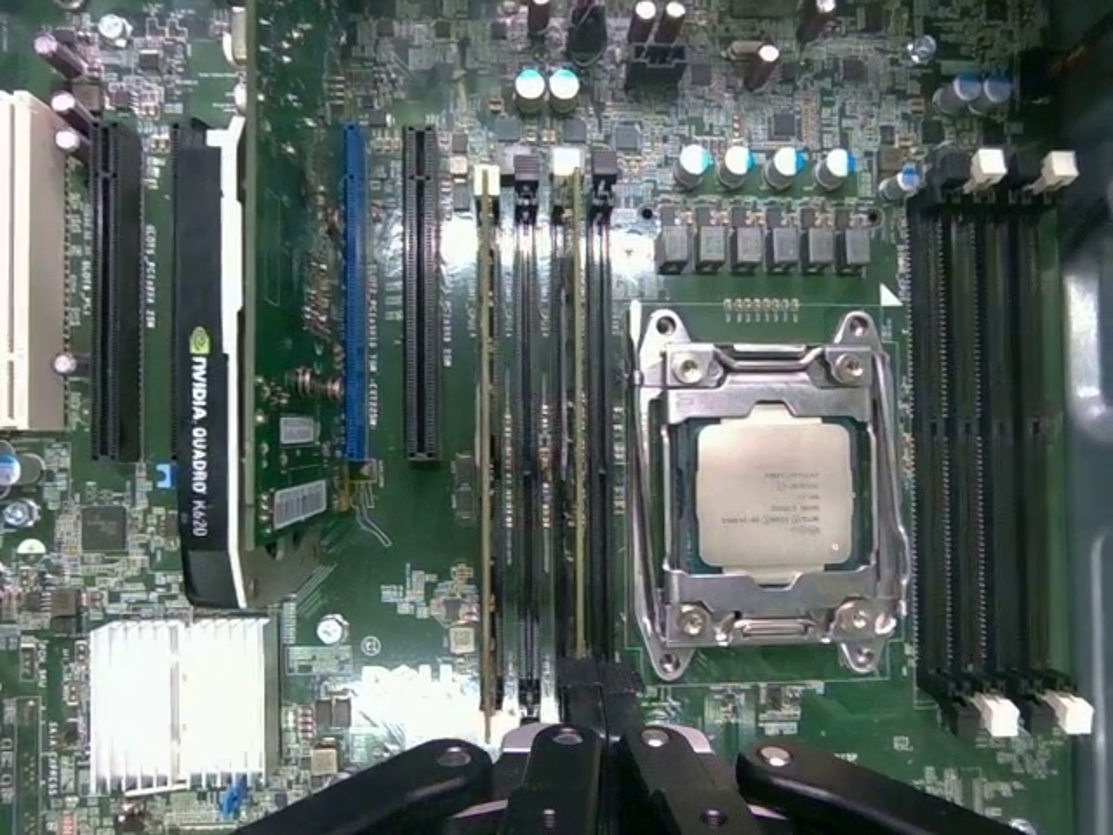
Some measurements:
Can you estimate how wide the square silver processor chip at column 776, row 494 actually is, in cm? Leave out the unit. 4.4
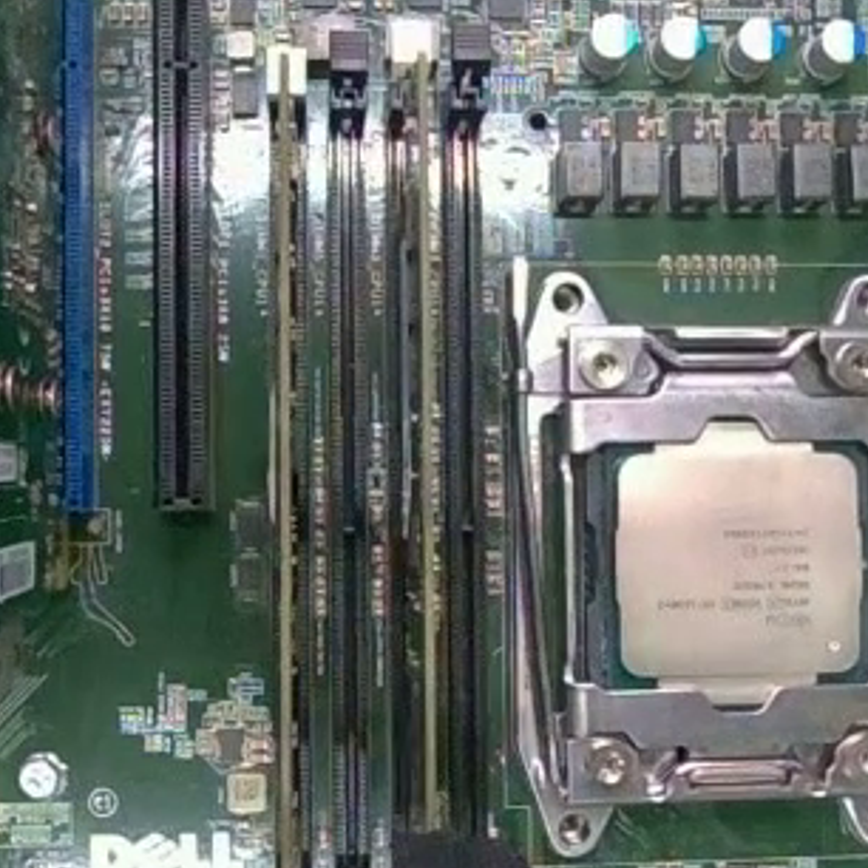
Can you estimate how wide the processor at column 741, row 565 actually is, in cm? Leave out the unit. 4.4
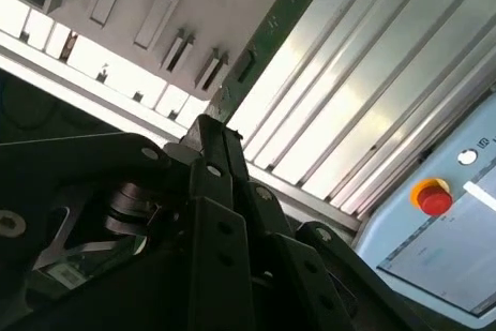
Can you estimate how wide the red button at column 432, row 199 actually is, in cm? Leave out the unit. 2.9
